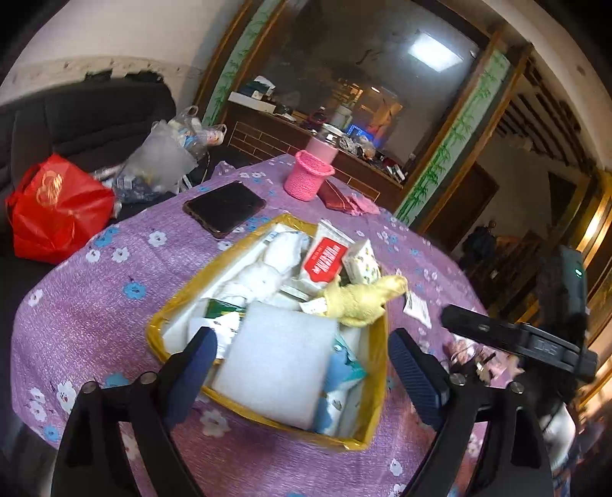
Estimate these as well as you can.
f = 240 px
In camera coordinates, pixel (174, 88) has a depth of 106.6 centimetres.
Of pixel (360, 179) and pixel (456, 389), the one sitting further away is pixel (360, 179).
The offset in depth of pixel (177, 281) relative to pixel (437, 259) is -53.2 centimetres.
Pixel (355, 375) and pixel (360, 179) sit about 124.6 centimetres from each other.
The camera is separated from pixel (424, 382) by 7.2 centimetres.
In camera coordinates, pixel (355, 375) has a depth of 19.4 centimetres.
